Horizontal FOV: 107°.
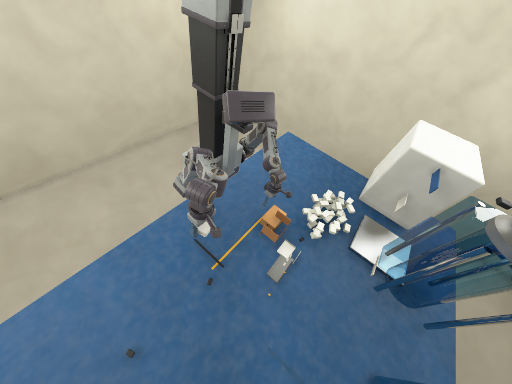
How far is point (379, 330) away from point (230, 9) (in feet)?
4.928

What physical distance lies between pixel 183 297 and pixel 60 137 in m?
2.144

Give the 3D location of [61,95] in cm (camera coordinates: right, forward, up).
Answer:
(-176.4, 171.8, 87.5)

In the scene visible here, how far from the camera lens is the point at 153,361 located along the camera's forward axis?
0.767m

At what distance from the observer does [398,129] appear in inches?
87.39

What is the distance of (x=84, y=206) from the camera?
191.7 centimetres

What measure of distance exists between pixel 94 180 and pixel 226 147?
2092 mm

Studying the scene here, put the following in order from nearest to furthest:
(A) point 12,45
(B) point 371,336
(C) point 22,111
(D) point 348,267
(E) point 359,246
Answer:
(B) point 371,336 < (D) point 348,267 < (E) point 359,246 < (A) point 12,45 < (C) point 22,111

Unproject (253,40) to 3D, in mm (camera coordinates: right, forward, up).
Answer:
(-36, 2711, 2168)

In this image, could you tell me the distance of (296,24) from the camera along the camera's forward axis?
2.289 meters

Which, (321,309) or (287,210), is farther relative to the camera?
(287,210)

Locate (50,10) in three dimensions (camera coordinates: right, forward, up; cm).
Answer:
(-152.6, 140.7, 134.8)

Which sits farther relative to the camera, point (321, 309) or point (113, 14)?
point (113, 14)

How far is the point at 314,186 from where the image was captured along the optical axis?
158.3cm

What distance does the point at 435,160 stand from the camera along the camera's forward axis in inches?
44.30

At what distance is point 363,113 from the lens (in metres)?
2.352

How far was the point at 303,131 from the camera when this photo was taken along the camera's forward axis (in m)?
2.989

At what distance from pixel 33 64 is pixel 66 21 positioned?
16.81 inches

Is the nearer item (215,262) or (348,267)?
(215,262)

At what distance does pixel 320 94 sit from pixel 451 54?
1227mm

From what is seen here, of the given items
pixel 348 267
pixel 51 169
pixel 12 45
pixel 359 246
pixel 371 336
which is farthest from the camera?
pixel 51 169

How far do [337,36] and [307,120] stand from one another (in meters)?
0.998

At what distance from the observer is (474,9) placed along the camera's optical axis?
1.502 metres
